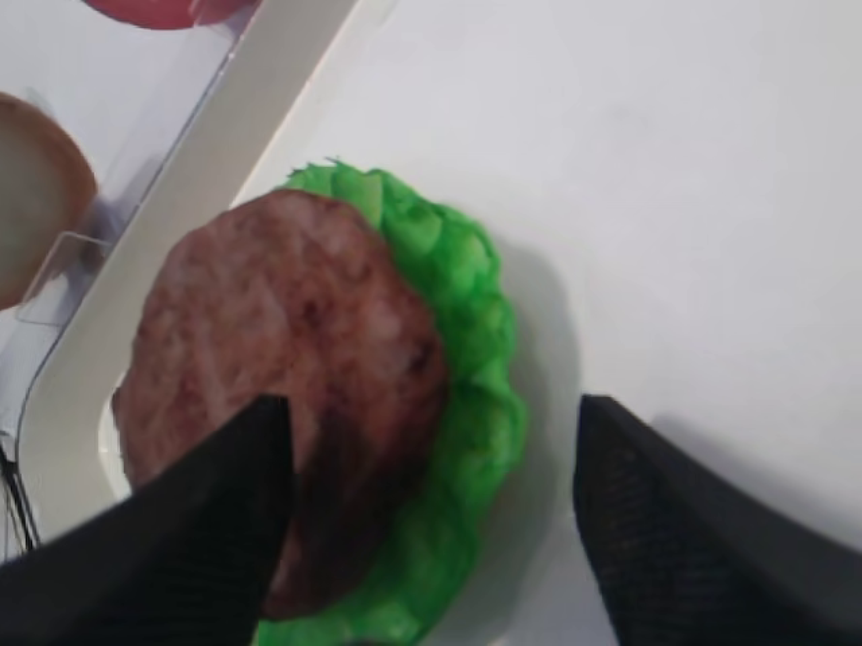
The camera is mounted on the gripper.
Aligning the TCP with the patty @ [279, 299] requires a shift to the left.
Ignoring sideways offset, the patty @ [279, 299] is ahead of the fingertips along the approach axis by 1.0 inches.
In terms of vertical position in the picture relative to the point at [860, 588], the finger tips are further up.
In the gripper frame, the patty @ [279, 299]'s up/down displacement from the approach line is 0.7 inches up.
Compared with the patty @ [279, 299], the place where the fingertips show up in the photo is lower.
